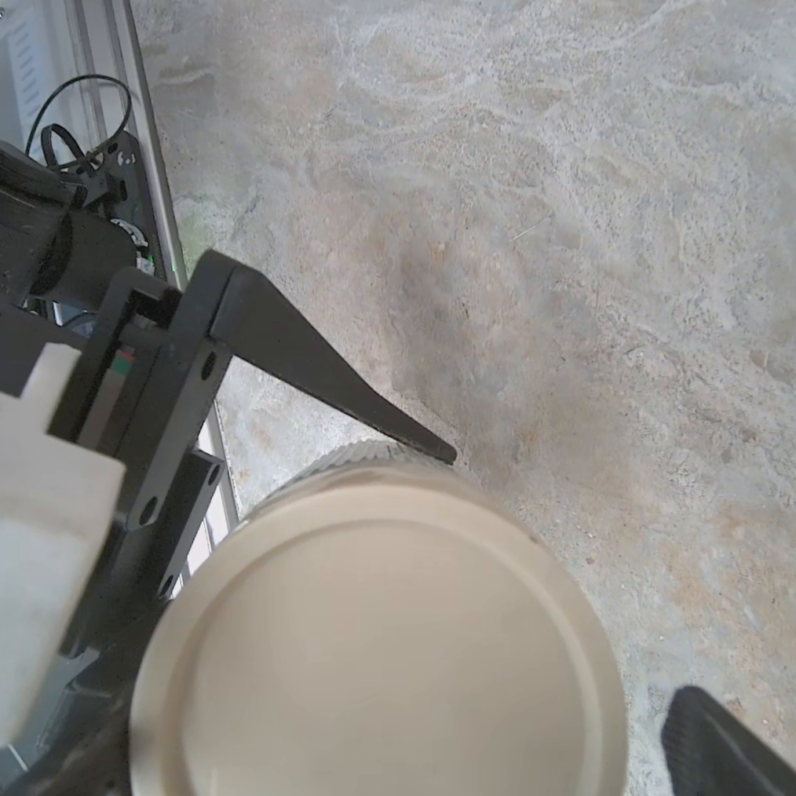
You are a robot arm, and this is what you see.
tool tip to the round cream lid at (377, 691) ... 17mm
